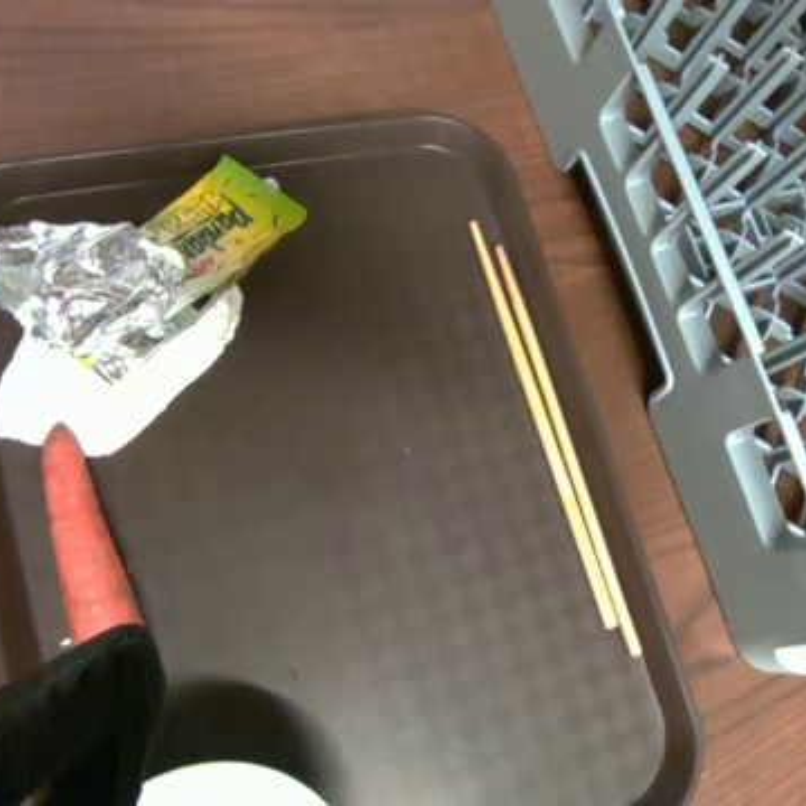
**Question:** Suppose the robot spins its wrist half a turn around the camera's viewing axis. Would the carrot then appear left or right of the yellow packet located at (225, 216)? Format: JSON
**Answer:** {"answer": "right"}

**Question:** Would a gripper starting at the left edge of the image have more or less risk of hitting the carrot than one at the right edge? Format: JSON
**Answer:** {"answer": "more"}

